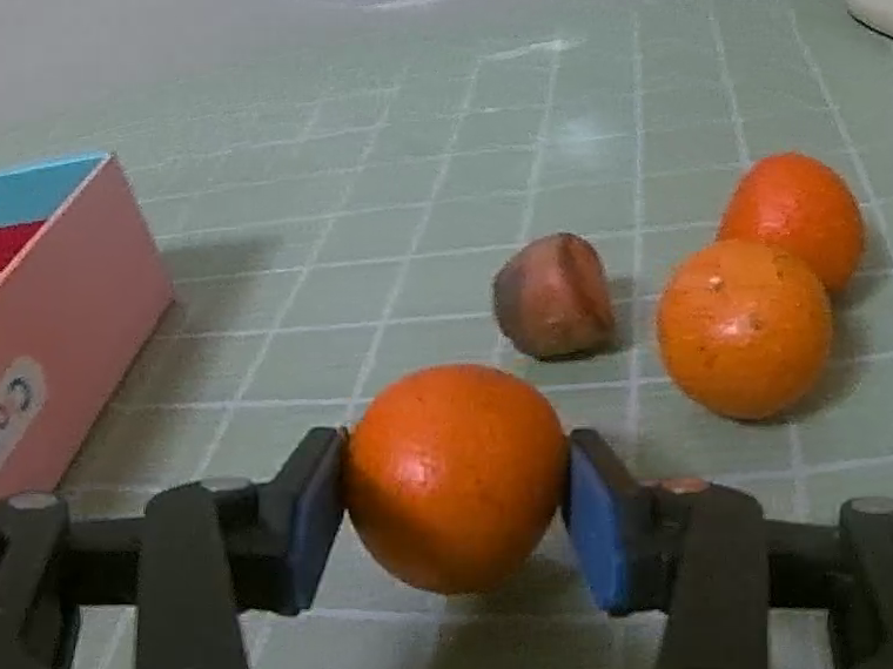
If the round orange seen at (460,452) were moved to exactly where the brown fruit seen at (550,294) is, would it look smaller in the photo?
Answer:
Yes.
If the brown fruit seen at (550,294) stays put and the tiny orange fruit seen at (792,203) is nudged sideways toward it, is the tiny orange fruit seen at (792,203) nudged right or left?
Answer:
Left.
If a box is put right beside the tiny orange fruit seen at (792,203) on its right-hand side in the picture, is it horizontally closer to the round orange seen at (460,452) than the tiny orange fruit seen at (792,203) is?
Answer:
No.
